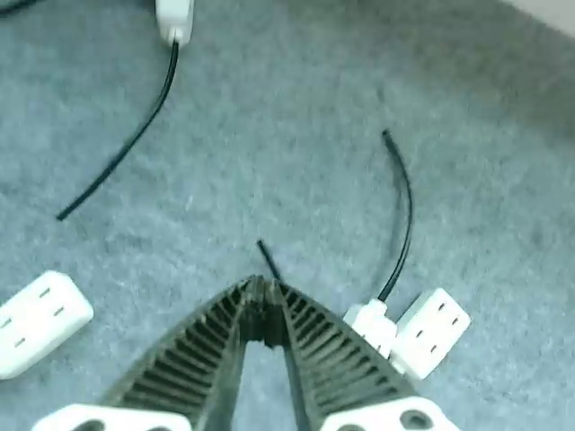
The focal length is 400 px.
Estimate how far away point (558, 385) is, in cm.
28.9
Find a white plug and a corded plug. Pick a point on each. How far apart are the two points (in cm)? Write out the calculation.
White plug: at (48, 310), depth ≈ 22.4 cm
Corded plug: at (366, 319), depth ≈ 25.2 cm
Gap in the image plane ≈ 18.0 cm
Depth gap = 25.2 - 22.4 = 2.8 cm
Straight-line distance = sqrt(gap in the image plane^2 + depth gap^2) = sqrt(18.0^2 + 2.8^2) = 18.2 cm
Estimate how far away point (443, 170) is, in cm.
32.9
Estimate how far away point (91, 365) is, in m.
0.227
